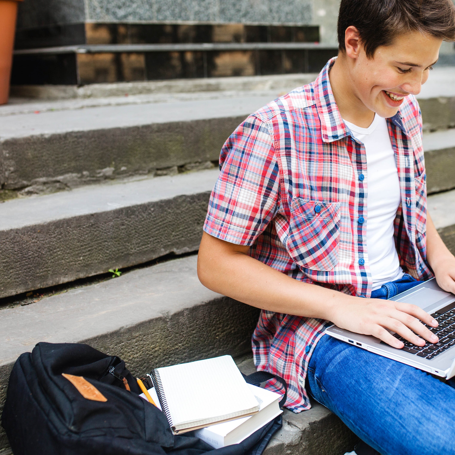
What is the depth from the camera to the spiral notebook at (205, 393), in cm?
146.5
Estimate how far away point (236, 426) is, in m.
1.43
